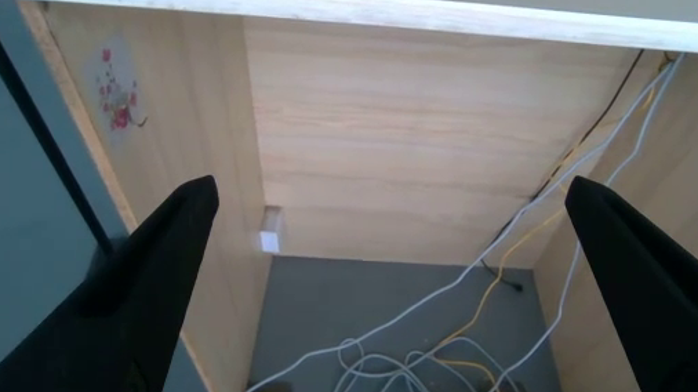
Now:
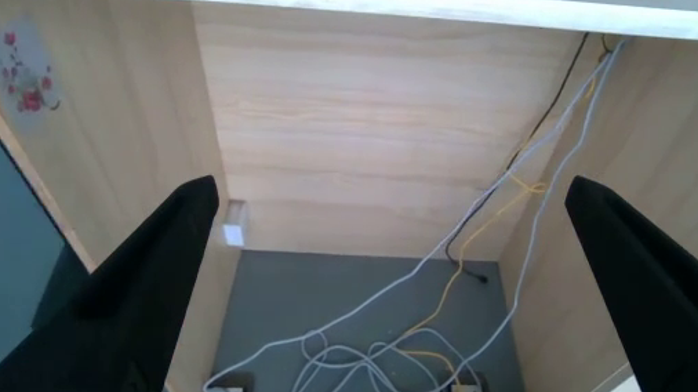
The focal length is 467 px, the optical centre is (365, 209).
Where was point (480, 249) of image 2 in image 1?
[520, 257]
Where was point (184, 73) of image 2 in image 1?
[235, 81]
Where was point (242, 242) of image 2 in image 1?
[277, 248]
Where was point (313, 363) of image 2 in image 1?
[351, 372]
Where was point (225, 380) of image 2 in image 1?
[264, 389]
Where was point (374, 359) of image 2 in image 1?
[412, 368]
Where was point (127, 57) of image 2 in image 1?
[193, 68]
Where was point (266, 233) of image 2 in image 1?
[303, 240]
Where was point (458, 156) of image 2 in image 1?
[502, 164]
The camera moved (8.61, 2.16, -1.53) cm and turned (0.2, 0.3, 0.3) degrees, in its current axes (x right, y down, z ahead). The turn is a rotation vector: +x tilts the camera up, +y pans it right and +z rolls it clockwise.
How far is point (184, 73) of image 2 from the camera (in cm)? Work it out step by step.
Same point in image 1: (235, 81)
Lens distortion: small
Without the rotation = (235, 81) rotated by (-0.2, -0.3, -0.3) degrees = (232, 83)
Disparity in x = 232 - 184 = 48 px
Pixels from centre = 232 - 365 = -133 px
Depth = (focal length × move right - pixels from centre × move ahead) / disparity = (467 × 8.61 - (-133) × (-1.53)) / 48 = (4020.87 - 203.49) / 48 = 3817.38 / 48 = 79.5 cm
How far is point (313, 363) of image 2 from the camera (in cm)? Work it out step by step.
Same point in image 1: (351, 372)
Lens distortion: small
Without the rotation = (351, 372) rotated by (-0.2, -0.3, -0.3) degrees = (349, 374)
Disparity in x = 349 - 313 = 36 px
Pixels from centre = 349 - 365 = -16 px
Depth = (focal length × move right - pixels from centre × move ahead) / disparity = (467 × 8.61 - (-16) × (-1.53)) / 36 = (4020.87 - 24.48) / 36 = 3996.39 / 36 = 111.0 cm
